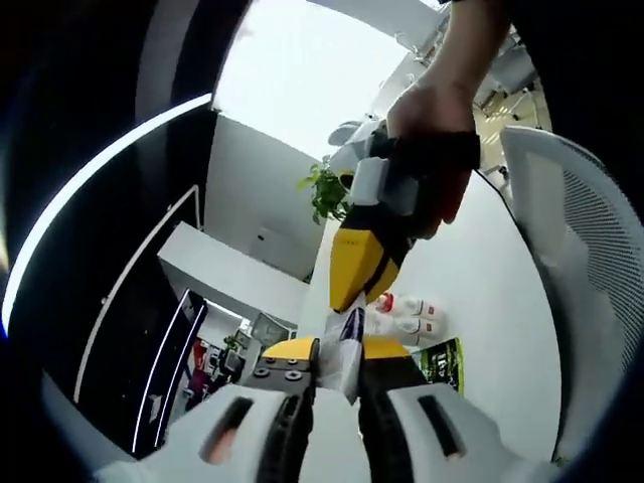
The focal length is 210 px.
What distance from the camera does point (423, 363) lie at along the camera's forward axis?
1.146ft

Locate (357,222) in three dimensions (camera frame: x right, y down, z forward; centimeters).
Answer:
(2.0, -1.2, 13.1)

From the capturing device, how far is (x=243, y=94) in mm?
2031

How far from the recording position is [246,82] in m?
1.905

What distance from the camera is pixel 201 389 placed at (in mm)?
3131

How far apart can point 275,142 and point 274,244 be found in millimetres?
1822

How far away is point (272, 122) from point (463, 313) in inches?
107.41

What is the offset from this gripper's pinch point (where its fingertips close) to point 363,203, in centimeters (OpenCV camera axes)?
(2.7, -7.5, 1.0)

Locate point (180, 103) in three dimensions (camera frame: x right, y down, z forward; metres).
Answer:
(-1.411, -1.345, 1.364)

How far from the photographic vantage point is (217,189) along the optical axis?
123.01 inches

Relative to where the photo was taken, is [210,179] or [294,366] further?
[210,179]

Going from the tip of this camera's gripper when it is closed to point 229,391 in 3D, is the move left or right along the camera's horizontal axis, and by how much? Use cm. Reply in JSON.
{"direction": "left", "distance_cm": 2.9}

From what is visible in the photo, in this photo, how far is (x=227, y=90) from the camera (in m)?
1.985

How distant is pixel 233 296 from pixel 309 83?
9.359 feet

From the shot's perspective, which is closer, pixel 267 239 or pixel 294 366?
pixel 294 366

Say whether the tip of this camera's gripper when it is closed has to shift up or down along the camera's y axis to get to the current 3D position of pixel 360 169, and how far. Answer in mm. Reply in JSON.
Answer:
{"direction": "up", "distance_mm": 99}

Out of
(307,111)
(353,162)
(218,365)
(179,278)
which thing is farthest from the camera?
(218,365)

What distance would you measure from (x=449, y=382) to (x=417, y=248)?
37.9 centimetres

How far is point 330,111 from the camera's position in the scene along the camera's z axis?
2.116 metres

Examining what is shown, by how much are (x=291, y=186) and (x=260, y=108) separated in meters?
1.178

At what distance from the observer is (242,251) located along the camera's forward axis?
4.021 metres

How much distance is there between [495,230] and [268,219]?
130.34 inches

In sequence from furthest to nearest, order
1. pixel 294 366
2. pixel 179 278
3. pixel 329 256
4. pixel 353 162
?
pixel 179 278
pixel 329 256
pixel 353 162
pixel 294 366

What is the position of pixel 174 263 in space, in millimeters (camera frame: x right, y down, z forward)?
(-2145, 303, 2450)

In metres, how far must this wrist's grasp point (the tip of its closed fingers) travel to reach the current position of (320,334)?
0.832

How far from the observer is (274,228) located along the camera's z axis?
3471 mm

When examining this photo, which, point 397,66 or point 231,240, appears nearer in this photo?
point 397,66
